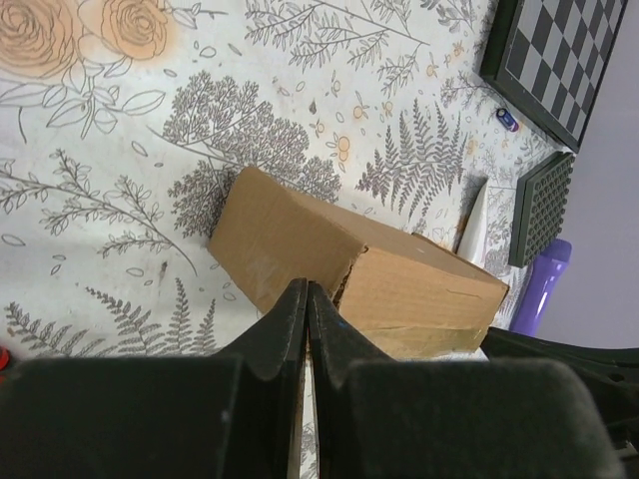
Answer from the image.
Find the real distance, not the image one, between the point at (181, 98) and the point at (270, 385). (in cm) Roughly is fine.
17
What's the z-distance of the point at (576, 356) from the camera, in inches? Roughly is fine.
10
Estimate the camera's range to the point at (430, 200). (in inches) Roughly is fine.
14
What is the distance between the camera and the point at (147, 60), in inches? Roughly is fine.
7
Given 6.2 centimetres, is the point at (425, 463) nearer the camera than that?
Yes.
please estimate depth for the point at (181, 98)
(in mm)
183
